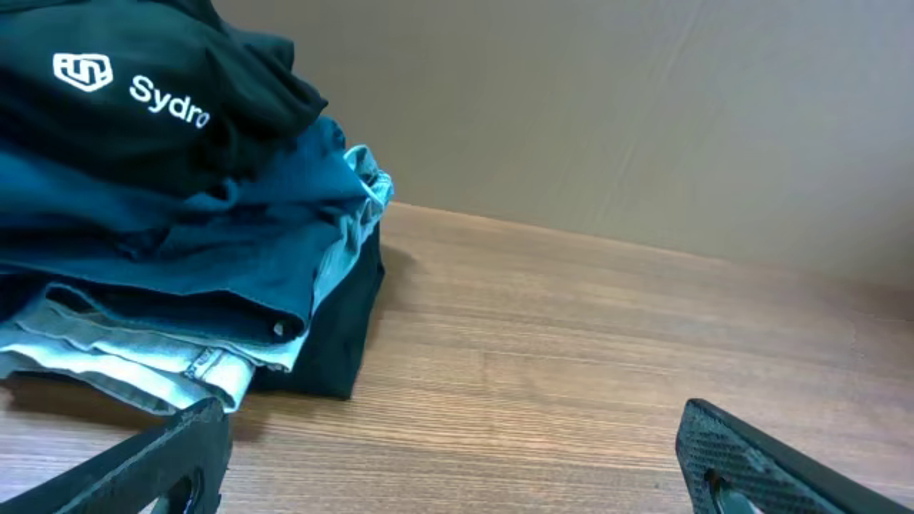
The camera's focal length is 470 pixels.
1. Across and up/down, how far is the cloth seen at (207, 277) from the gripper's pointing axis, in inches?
Left: 5.4 inches, then down: 2.0 inches.
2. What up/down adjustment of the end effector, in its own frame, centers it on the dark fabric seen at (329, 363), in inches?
Down: 5.2 inches.
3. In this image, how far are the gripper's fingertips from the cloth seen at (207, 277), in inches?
8.3 inches.
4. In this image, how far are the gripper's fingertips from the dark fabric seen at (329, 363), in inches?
9.5 inches.
